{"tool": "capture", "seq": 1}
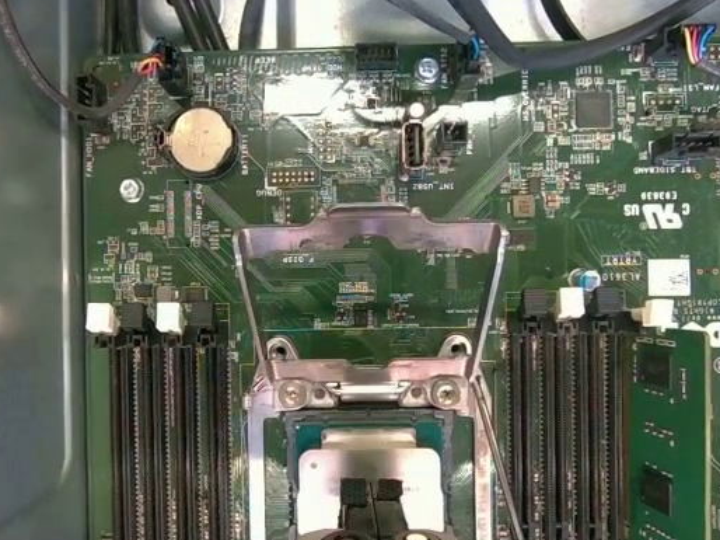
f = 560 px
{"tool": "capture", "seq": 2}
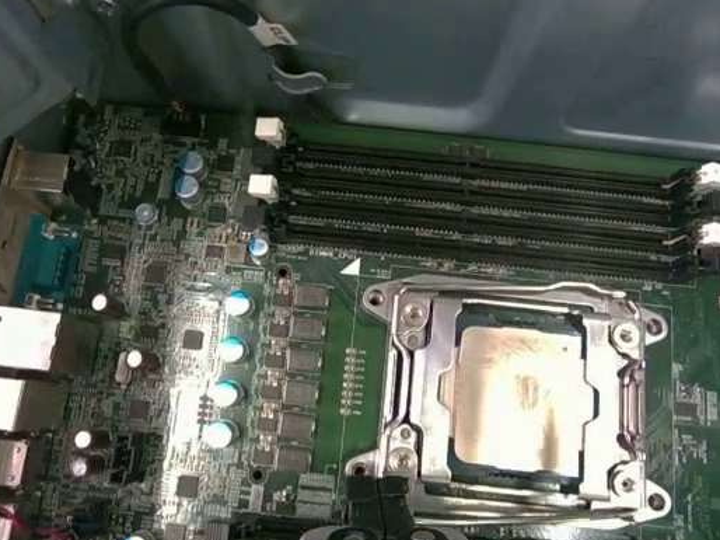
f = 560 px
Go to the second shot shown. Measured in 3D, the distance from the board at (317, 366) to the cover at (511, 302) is 6.7cm.
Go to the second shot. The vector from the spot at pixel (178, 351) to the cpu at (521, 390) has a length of 11.1cm.
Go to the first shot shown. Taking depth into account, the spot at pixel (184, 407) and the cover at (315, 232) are 6.8cm apart.
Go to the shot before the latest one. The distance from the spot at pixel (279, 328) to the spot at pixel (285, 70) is 8.2cm.
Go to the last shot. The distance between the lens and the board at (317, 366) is 17.6cm.
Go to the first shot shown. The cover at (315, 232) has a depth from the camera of 16.7cm.
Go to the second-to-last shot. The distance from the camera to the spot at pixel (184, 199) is 17.5cm.
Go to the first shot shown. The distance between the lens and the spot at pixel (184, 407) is 17.0cm.
